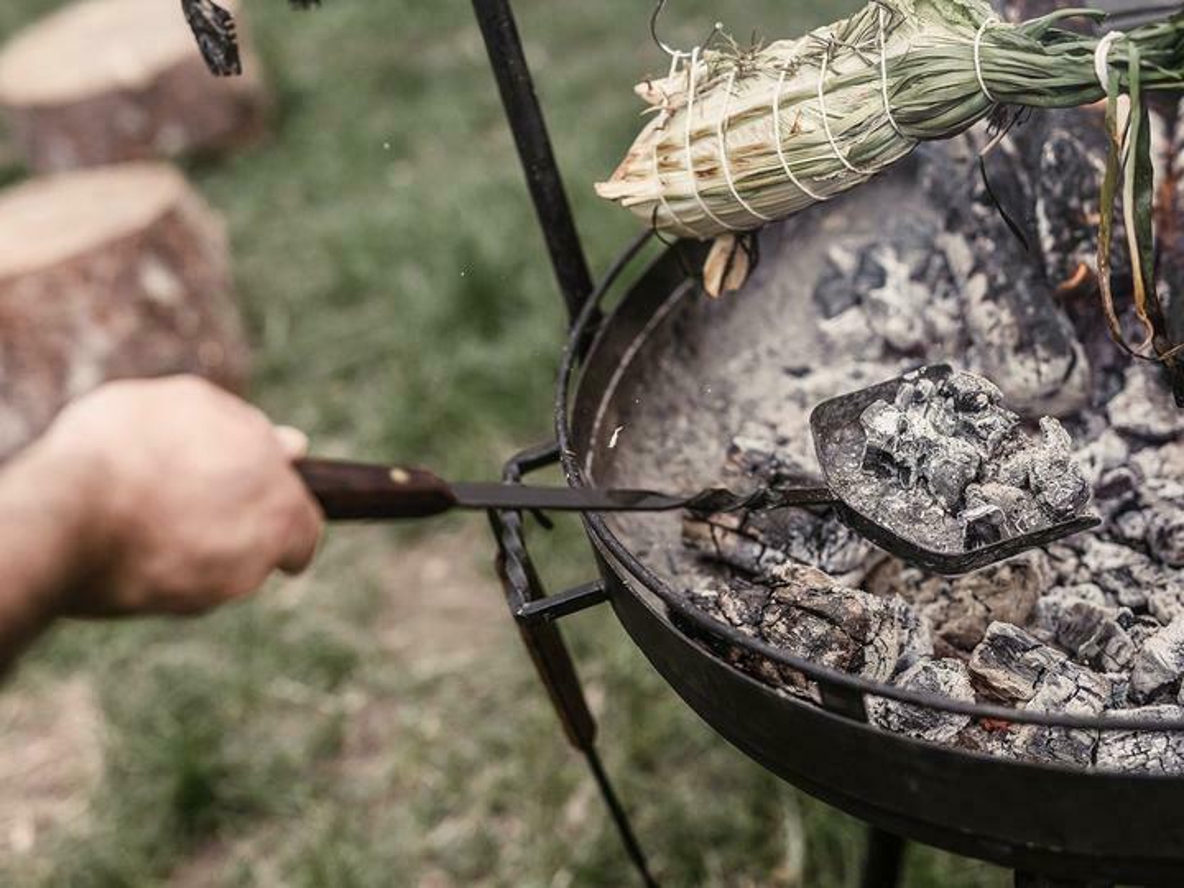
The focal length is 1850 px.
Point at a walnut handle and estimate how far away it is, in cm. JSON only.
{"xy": [374, 490], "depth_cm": 73.4}
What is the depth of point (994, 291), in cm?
98.0
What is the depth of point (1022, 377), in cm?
94.7
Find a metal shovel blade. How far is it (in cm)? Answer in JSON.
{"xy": [910, 512], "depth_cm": 83.3}
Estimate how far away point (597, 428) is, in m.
0.956
